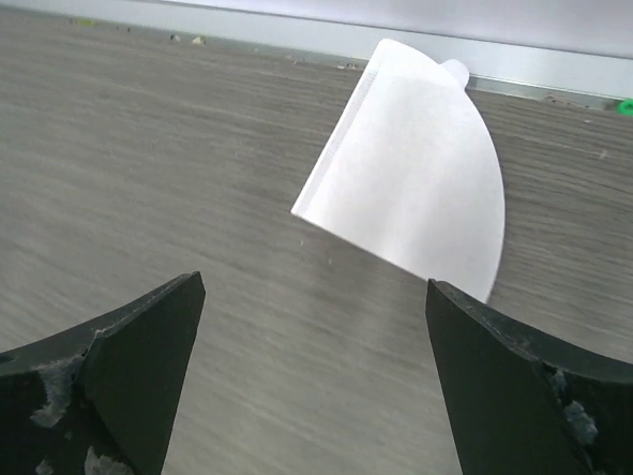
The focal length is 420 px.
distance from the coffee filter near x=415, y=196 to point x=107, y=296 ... 22.5 cm
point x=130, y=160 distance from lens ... 30.5 cm
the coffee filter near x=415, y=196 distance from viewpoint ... 22.9 cm
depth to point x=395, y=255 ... 22.9 cm
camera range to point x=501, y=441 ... 9.0 cm
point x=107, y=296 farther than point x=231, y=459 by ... 4.8 cm
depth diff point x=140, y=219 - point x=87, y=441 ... 21.7 cm
